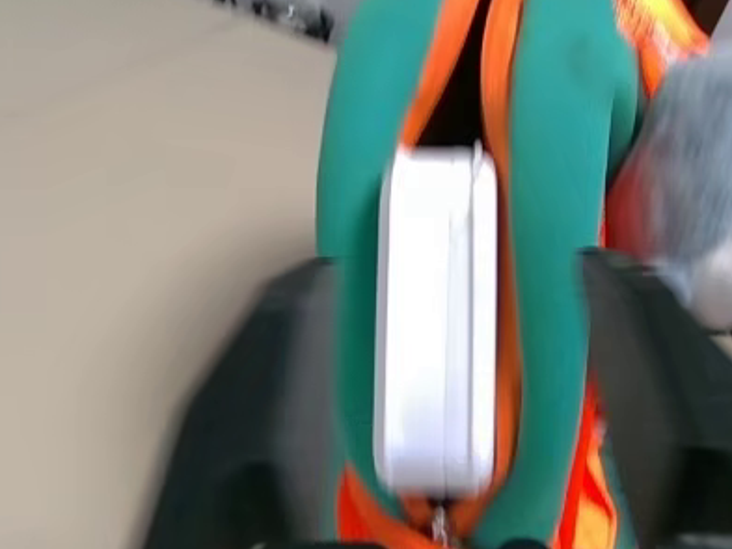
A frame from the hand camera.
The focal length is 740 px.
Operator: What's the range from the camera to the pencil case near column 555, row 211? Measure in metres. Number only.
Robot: 0.18
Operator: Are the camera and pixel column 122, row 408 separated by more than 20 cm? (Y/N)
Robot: Y
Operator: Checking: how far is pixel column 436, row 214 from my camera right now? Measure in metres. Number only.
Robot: 0.18
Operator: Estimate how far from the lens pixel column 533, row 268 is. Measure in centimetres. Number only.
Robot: 18
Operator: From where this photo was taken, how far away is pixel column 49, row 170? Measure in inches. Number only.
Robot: 19
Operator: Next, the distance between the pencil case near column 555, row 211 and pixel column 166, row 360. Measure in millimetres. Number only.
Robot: 263
